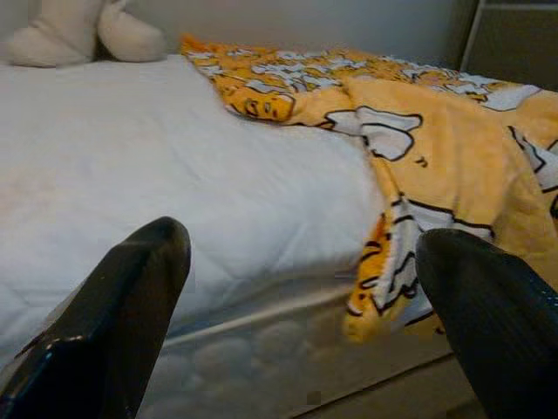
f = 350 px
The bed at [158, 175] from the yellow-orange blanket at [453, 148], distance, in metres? Around 0.418 metres
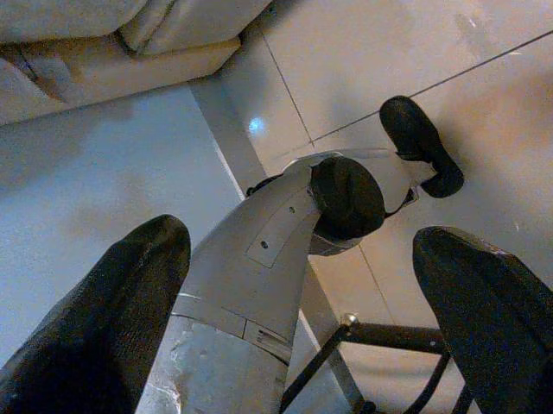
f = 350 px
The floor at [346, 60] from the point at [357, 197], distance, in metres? Around 0.400 metres
